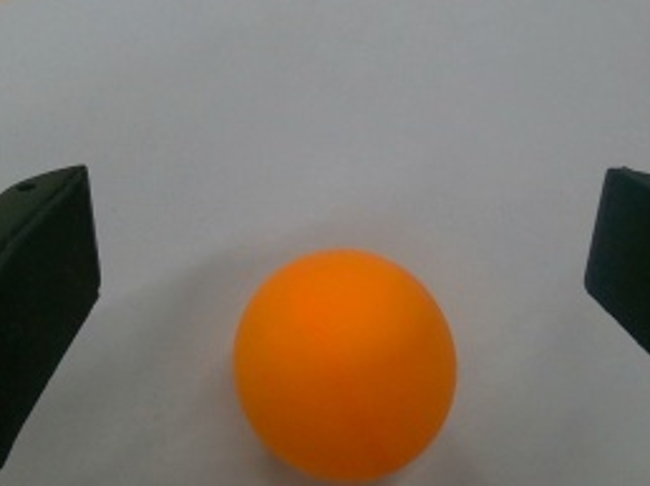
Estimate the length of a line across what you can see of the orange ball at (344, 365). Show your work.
Real size ~ 3.8 cm
Edge pixels: (252, 427), (436, 304)
Size in pixels = sqrt((436 - 252)**2 + (427 - 304)**2) = 221 px
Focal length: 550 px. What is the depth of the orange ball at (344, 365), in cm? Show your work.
Distance = focal length * real size / size in pixels = 550 * 3.8 / 221 = 9.5 cm
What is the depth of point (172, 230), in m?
0.13
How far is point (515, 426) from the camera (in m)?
0.12
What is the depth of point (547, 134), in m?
0.16
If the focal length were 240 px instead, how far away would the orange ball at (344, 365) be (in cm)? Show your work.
Distance = focal length * real size / size in pixels = 240 * 3.8 / 221 = 4.1 cm
